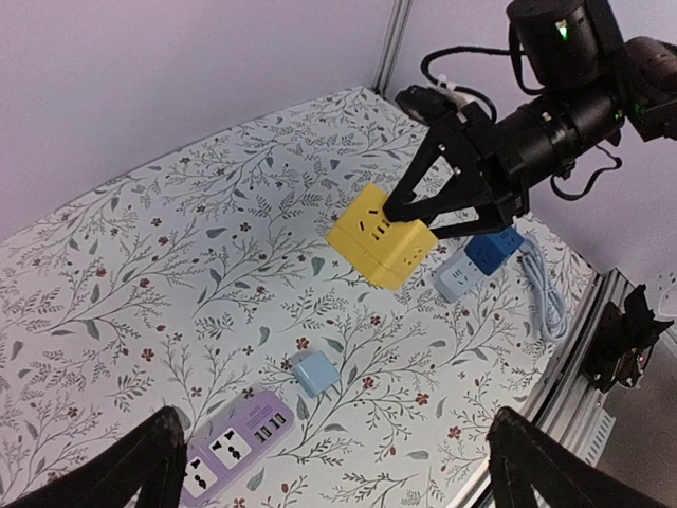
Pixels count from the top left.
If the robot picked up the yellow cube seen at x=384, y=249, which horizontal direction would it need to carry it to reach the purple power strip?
left
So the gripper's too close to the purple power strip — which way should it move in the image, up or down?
up
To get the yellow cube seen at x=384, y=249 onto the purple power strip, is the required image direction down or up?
down
